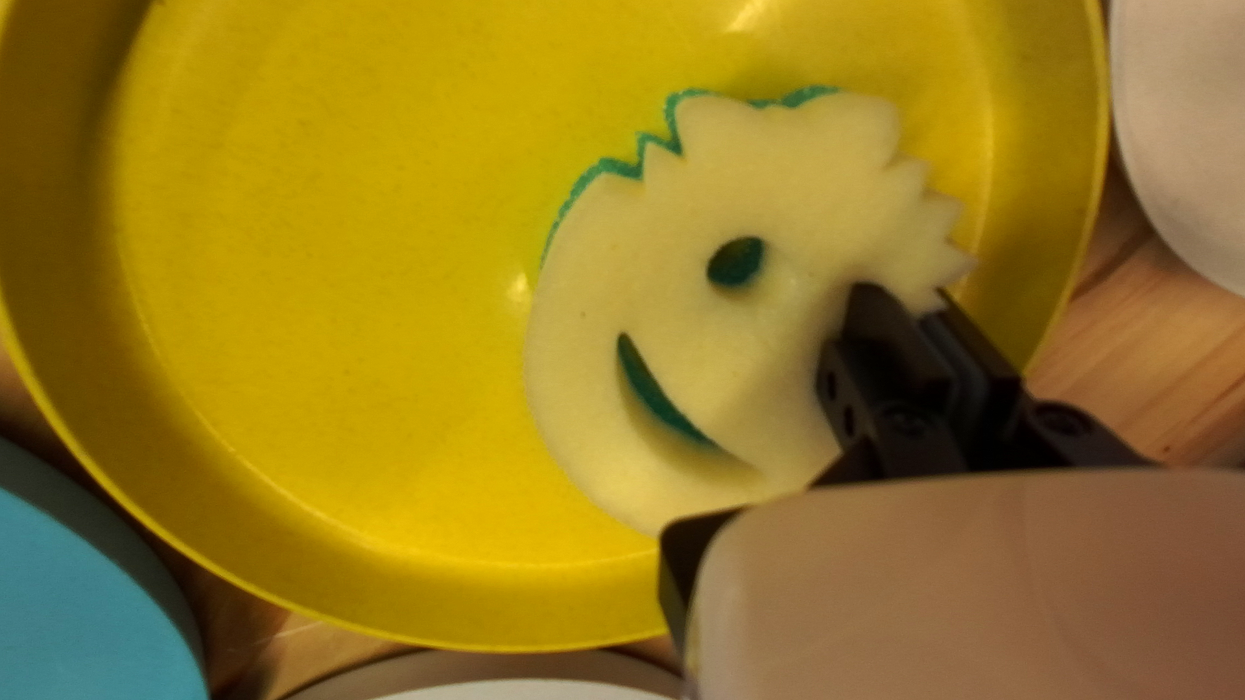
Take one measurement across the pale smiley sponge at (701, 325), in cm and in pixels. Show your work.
Actual span ≈ 10.4 cm
Edges: (585, 493), (863, 95)
Span in the image = sqrt((863 - 585)^2 + (493 - 95)^2) = 485 px
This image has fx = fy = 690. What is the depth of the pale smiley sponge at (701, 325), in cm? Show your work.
Depth = focal length * actual span / span in the image = 690 * 10.4 / 485 = 14.8 cm
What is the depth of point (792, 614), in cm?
6.7
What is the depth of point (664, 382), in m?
0.15
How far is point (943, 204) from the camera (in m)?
0.14
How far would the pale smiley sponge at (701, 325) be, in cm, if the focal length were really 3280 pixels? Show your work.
Depth = focal length * actual span / span in the image = 3280 * 10.4 / 485 = 70.3 cm
